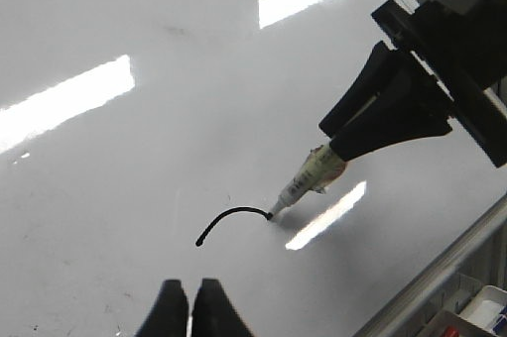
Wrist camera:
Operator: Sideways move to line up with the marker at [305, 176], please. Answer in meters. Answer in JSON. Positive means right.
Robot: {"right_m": 0.090}
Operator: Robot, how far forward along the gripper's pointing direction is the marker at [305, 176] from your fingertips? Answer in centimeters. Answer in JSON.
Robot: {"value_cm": 24.4}
